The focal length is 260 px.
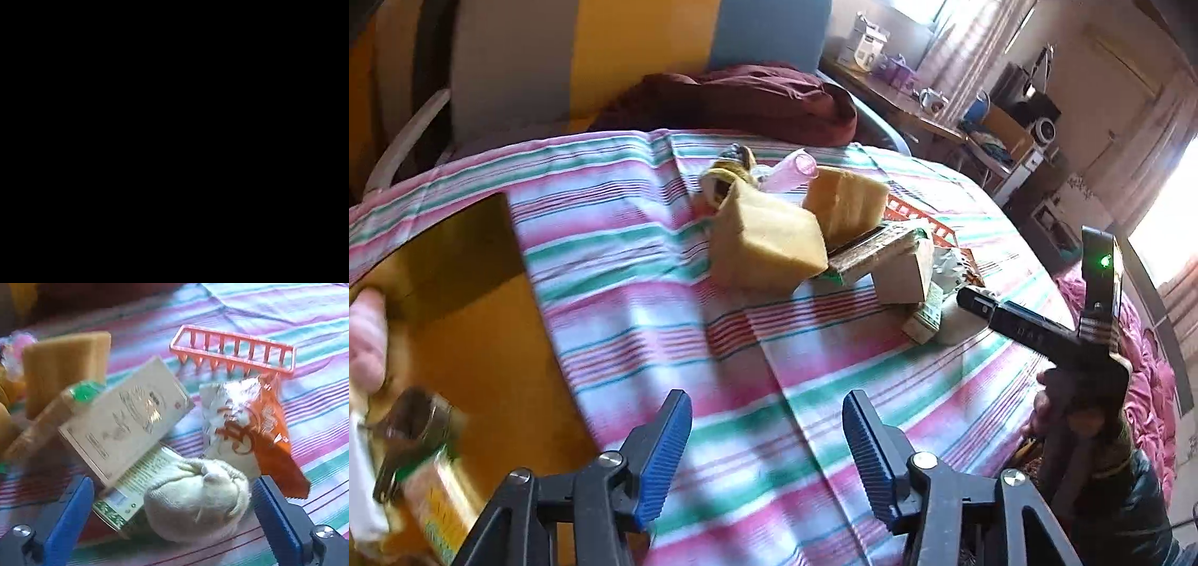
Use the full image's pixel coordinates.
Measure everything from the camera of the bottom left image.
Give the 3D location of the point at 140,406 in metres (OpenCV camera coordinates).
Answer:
(-0.025, -0.014, 0.195)

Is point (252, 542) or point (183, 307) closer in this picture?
point (252, 542)

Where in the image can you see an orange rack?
[233, 355]

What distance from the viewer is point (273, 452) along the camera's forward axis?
0.172 meters

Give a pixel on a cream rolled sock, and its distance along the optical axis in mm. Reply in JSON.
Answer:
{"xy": [199, 500], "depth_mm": 138}

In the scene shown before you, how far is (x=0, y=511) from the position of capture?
199mm

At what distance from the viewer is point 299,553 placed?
68 mm

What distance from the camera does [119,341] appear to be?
1.114 feet

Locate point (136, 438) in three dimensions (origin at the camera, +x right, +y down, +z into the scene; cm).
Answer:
(-2.8, 1.0, 18.8)

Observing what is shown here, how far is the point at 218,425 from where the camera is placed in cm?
18.6

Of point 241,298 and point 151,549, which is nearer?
point 151,549

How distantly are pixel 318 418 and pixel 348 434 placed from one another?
0.038 metres

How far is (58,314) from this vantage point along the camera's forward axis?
411 millimetres

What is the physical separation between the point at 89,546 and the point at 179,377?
198 mm

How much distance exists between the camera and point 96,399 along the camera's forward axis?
0.180 metres

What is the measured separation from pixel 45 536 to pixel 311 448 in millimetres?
222

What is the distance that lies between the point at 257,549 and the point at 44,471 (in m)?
0.196

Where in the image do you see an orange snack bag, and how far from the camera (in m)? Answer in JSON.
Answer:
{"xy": [254, 429], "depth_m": 0.174}

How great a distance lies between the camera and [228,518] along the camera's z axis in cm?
14.0

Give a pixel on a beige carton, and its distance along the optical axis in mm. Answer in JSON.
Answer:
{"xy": [126, 420], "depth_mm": 188}

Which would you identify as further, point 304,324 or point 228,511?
point 304,324
